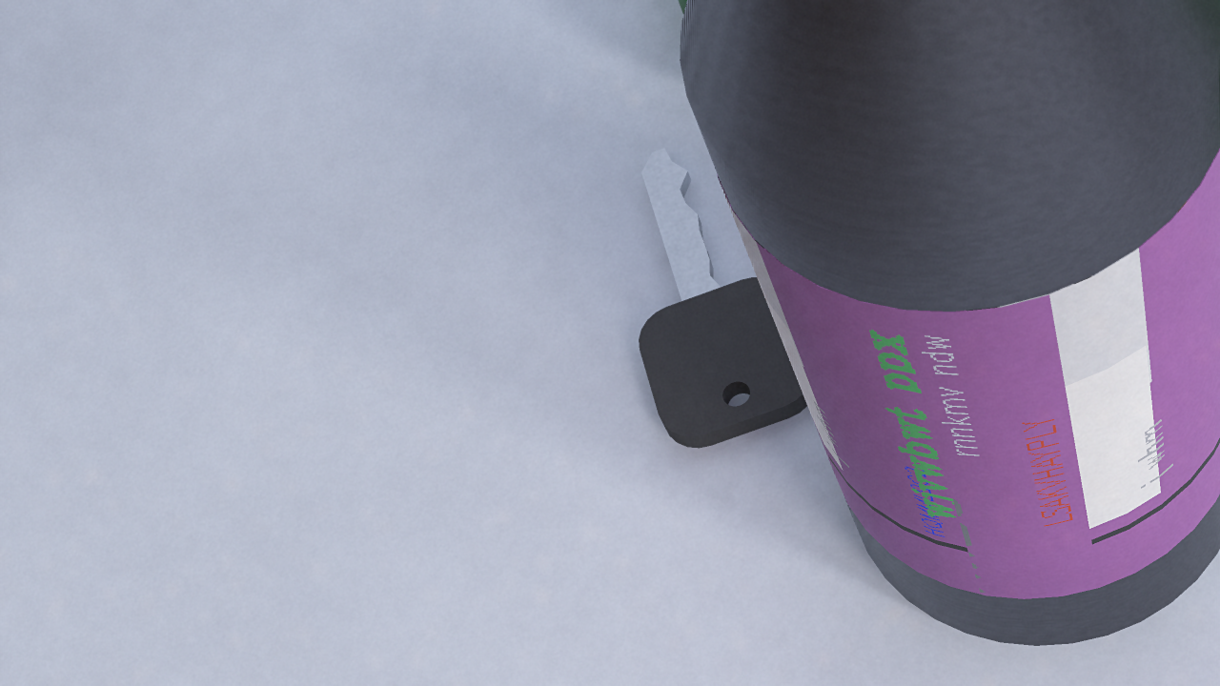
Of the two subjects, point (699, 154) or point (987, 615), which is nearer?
point (987, 615)

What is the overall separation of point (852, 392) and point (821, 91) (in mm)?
47

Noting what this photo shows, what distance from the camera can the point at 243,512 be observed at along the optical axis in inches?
11.64

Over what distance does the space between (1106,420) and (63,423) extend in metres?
0.18

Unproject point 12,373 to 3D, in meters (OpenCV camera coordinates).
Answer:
(-0.098, 0.005, 0.323)

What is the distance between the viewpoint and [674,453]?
0.28 m

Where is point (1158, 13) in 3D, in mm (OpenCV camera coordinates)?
(47, -28, 169)

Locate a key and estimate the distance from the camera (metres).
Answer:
(709, 333), 0.285 metres

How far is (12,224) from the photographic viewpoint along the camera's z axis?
0.34 metres

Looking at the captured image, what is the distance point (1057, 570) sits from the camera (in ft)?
0.76

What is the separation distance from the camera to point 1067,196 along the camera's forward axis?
17.1cm

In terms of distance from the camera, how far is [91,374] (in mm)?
318

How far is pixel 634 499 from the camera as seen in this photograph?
0.28 meters

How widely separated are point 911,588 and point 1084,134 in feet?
0.32

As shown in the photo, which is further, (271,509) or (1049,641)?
(271,509)

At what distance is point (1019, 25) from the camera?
16.3cm

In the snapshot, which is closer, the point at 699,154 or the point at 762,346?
the point at 762,346
